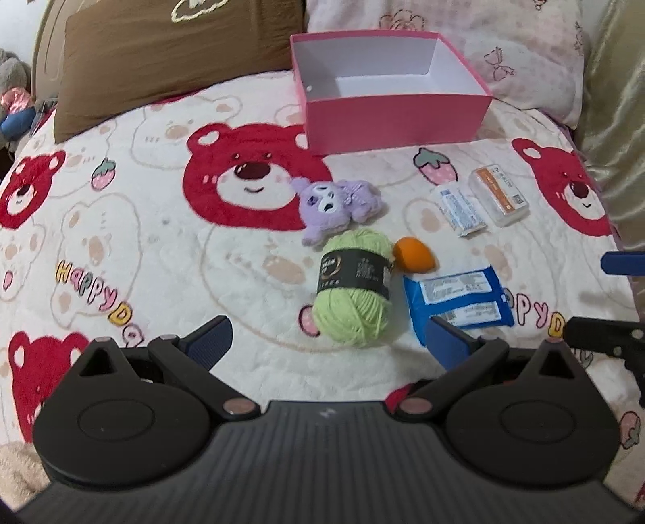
### how far away is the green yarn ball at (355, 286) from the camera in this shot
Round it.
27cm

### how far away is point (102, 196) from the camera in this shot
Round it.
40cm

### how far away is point (479, 230) from the camera in this shot
Round it.
38cm

### how far away is point (569, 308) from the camera in this shot
Round it.
32cm

